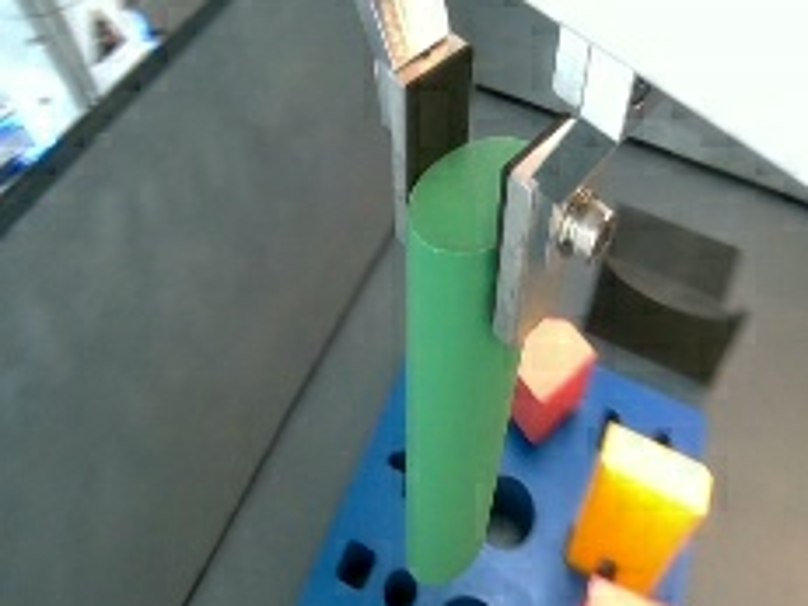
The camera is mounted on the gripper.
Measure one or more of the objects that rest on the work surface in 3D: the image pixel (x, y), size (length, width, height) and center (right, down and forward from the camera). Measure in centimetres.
dark gray curved block: [662, 288], [11.7, 11.0, 6.3], [24.2, -0.1, 49.3] cm

